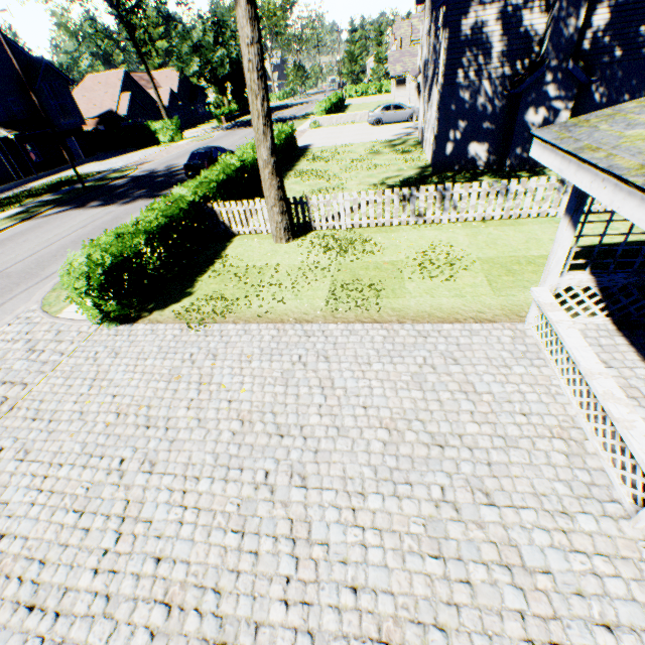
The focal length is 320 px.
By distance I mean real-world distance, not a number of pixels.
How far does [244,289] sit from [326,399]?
4735mm

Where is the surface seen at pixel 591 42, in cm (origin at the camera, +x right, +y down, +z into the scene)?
(1031, -1074, 1238)

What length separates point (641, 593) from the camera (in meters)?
3.34

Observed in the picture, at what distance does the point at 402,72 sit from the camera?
113 ft

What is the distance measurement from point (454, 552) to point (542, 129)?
244 inches

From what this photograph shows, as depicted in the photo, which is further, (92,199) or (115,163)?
(115,163)

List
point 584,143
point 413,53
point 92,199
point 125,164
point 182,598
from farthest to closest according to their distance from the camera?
point 413,53 → point 125,164 → point 92,199 → point 584,143 → point 182,598

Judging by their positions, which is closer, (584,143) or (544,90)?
(584,143)

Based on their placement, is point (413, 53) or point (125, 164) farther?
point (413, 53)

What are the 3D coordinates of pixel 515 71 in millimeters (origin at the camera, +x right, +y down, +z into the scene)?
(7901, -10294, 13203)

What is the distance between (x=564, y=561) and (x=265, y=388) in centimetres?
481

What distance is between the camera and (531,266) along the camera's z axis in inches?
330

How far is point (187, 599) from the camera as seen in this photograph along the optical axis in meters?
3.76

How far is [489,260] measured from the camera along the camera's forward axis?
8.88m

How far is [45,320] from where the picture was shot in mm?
9078

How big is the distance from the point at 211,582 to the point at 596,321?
793 cm

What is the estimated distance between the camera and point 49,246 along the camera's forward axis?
1425 centimetres

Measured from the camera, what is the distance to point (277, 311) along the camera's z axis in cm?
816

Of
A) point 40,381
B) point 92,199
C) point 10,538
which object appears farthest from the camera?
point 92,199

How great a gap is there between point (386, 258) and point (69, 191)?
971 inches

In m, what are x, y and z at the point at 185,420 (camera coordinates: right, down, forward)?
(-2.46, 1.77, 5.81)

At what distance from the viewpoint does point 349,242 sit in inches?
428

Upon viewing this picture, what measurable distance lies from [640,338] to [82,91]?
199 feet
